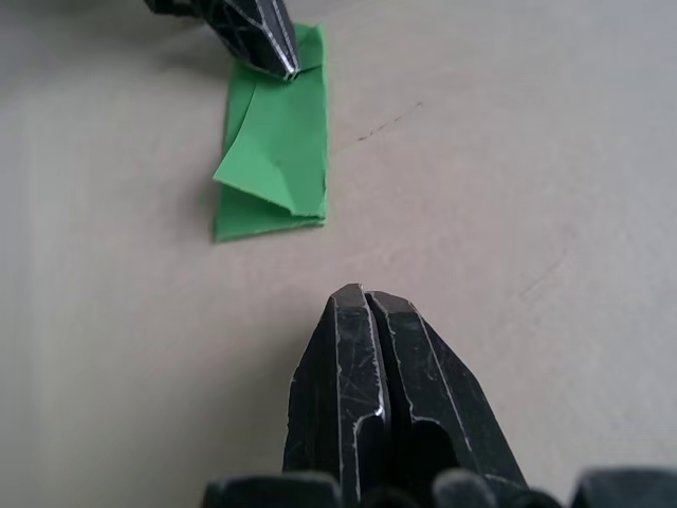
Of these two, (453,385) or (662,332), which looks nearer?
(453,385)

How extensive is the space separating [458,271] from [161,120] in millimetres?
126

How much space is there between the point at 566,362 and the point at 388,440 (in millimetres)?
63

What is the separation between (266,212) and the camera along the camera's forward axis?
0.13m

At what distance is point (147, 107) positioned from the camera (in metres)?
0.17

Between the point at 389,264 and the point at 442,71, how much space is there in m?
0.08

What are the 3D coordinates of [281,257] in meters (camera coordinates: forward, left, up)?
(0.125, 0.017, -0.002)

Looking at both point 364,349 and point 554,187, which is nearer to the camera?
point 364,349

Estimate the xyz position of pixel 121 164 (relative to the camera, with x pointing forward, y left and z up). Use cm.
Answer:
(15.3, 8.1, 3.2)

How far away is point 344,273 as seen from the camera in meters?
0.12

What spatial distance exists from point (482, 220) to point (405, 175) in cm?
2.9

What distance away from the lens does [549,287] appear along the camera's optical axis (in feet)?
0.36

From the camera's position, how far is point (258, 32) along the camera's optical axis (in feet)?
0.48

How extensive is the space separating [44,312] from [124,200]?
0.144ft

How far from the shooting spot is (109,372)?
113mm

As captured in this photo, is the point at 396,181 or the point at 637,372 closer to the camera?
the point at 637,372

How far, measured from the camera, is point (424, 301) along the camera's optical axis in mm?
114

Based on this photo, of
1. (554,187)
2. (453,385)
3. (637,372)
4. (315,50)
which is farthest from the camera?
(315,50)

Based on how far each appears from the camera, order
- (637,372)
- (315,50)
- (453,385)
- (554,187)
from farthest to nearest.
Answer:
(315,50) > (554,187) > (637,372) > (453,385)

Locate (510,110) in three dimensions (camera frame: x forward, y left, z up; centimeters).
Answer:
(14.1, -5.9, 4.8)

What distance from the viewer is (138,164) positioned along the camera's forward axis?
15.2 centimetres

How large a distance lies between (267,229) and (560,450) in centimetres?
9.5

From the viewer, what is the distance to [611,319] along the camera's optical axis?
0.10 m
